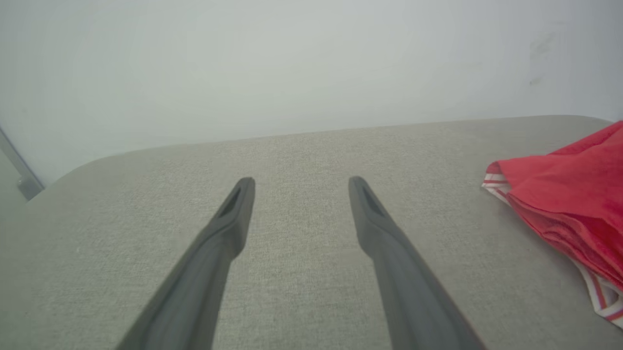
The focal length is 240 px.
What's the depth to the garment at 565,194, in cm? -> 19.8 cm
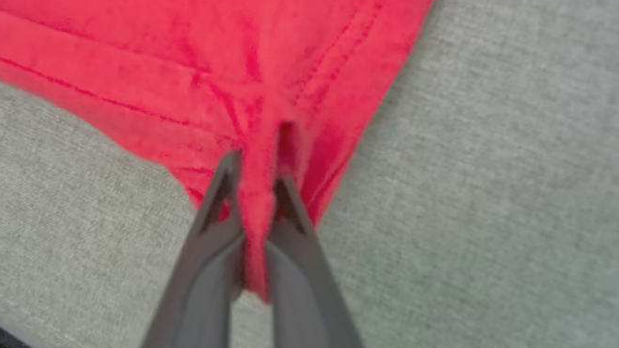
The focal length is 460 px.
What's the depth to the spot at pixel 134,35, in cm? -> 13.1 cm
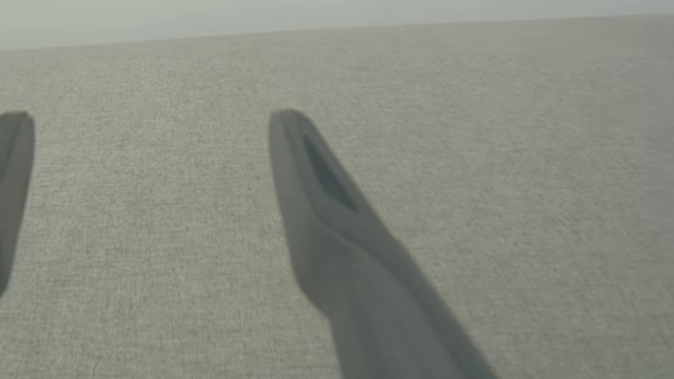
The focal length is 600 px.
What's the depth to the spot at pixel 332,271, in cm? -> 8.3 cm
